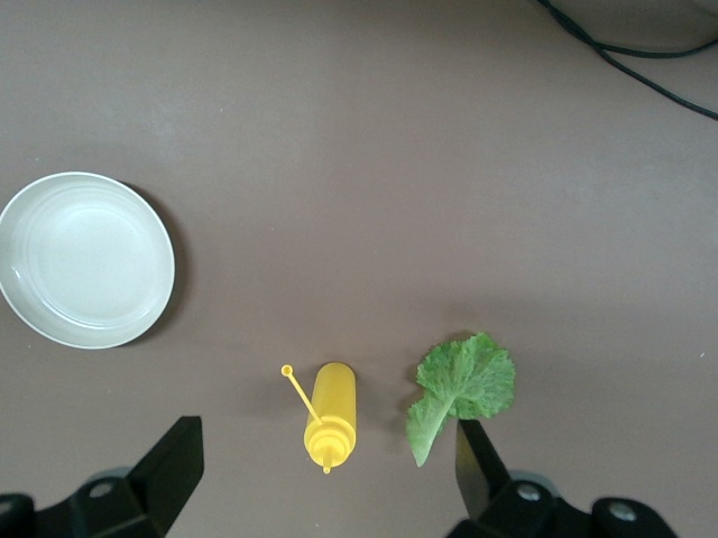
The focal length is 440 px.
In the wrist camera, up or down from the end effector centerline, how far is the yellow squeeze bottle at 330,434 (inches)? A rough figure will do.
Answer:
4 in down
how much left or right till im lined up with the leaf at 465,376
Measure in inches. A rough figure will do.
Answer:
5 in to the right
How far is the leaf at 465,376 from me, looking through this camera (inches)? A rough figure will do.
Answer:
20 in
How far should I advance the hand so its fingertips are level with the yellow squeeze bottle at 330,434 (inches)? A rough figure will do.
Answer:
8 in
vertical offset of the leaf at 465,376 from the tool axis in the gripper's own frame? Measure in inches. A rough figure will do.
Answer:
4 in down
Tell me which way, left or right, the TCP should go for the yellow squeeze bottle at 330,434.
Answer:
left
